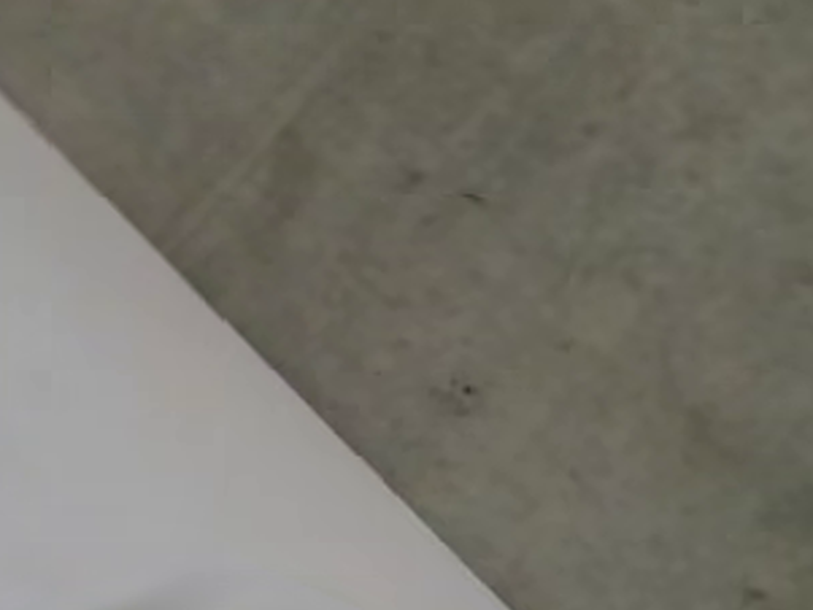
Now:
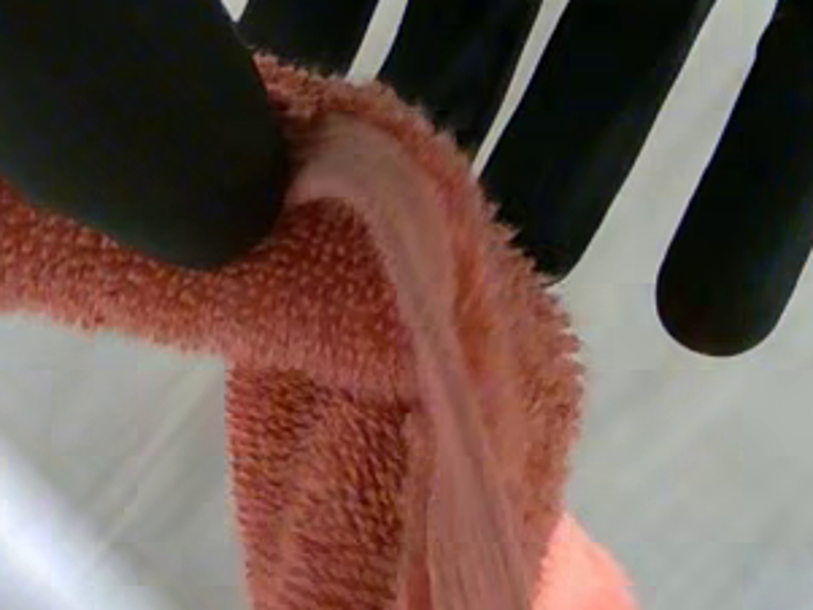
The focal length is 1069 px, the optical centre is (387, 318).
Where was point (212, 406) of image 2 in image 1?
[312, 119]
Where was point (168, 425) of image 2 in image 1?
[271, 136]
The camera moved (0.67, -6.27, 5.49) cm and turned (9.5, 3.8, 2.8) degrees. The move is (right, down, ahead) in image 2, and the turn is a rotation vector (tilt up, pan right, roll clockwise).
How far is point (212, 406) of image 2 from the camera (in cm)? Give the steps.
Match in image 1: (312, 119)
Lens distortion: small
Corrected for the turn = (312, 119) rotated by (-9.5, -3.8, -2.8) degrees = (237, 303)
Disparity in y = 303 - 406 = -103 px
Pixels from centre = 303 - 318 = -15 px
Depth = (focal length * move down - pixels from centre * move ahead) / disparity = (1069 * (-6.27) - (-15) * 5.49) / (-103) = (-6702.63 - (-82.35)) / (-103) = -6620.28 / (-103) = 64.3 cm
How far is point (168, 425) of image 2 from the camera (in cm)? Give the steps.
Match in image 1: (271, 136)
Lens distortion: small
Corrected for the turn = (271, 136) rotated by (-9.5, -3.8, -2.8) degrees = (196, 322)
Disparity in y = 322 - 425 = -103 px
Pixels from centre = 322 - 318 = 4 px
Depth = (focal length * move down - pixels from centre * move ahead) / disparity = (1069 * (-6.27) - 4 * 5.49) / (-103) = (-6702.63 - 21.96) / (-103) = -6724.59 / (-103) = 65.3 cm
